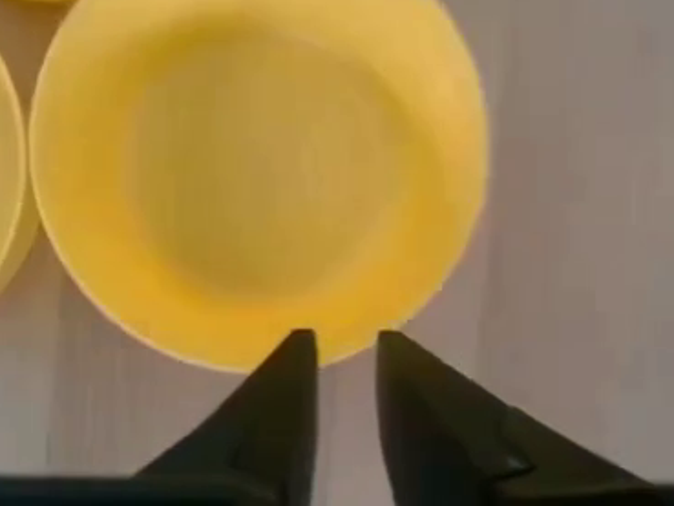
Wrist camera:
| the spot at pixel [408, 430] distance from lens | 0.084 m |
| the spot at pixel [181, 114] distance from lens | 0.191 m |
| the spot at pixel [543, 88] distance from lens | 0.208 m |
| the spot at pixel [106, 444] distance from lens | 0.184 m |
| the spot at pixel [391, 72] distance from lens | 0.192 m |
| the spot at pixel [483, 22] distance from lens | 0.207 m |
